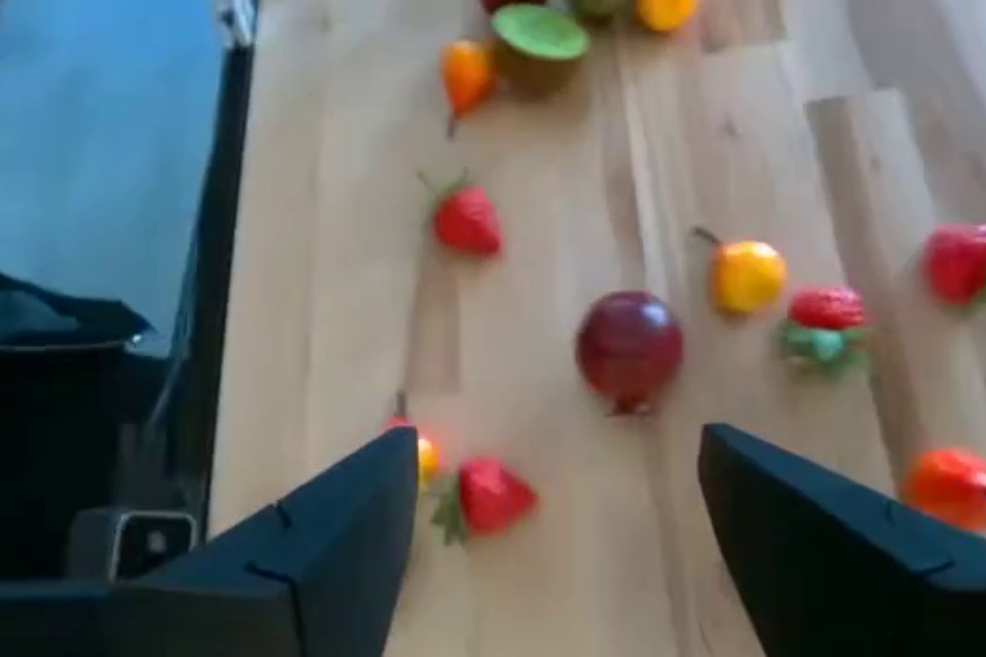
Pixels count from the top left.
[request] Looking at the picture, is the dark red fruit at <627, 339> down or up from the strawberry at <489, 498>? Just say which.
[reply] up
[request] relative to the dark red fruit at <627, 339>, is the halved kiwi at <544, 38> down or up in the photo
[reply] up
[request] Is a gripper opening of 10 centimetres too small to fit around the dark red fruit at <627, 339>?
[reply] no
